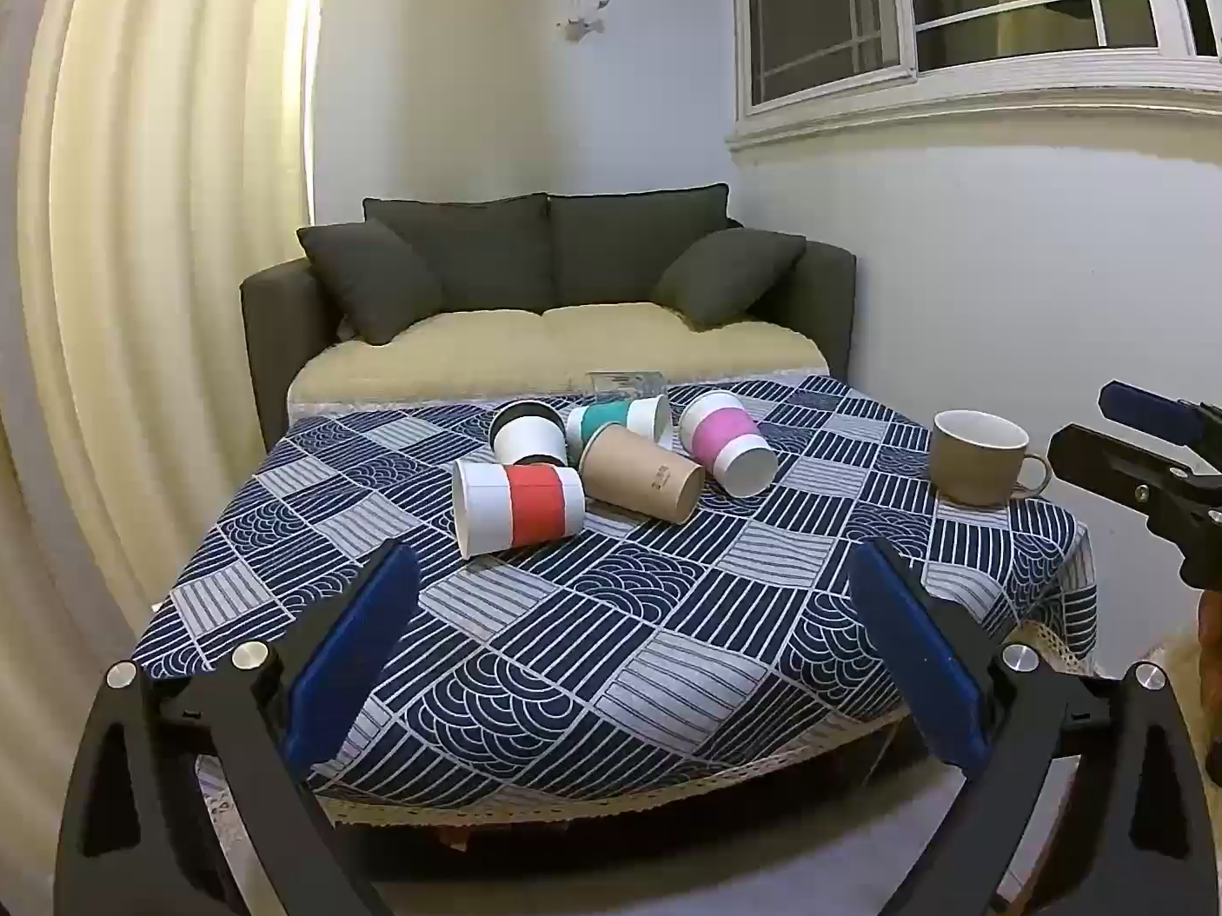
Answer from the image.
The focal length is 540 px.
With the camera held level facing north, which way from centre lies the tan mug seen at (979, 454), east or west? East
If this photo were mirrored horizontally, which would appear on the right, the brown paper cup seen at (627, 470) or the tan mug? The brown paper cup
